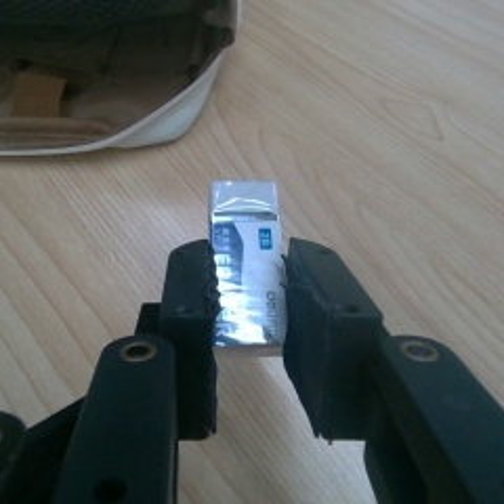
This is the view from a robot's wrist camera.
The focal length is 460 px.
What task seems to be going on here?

Gripping a small wrapped block

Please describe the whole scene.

Two black gripper jaws are closed around a small, shiny wrapped block with blue printing, above a pale wood-grain surface. At the top left is part of an open container with a white rim and a brownish interior.

Give the depth of the blue-printed sleeve at pixel <246, 276> relative to the camera.

9.0cm

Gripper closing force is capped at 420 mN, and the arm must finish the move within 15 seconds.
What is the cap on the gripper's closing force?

The closing force is capped at 420 mN.

how wide would u say the blue-printed sleeve at pixel <246, 276> is

1.4cm

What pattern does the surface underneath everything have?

Light wood grain

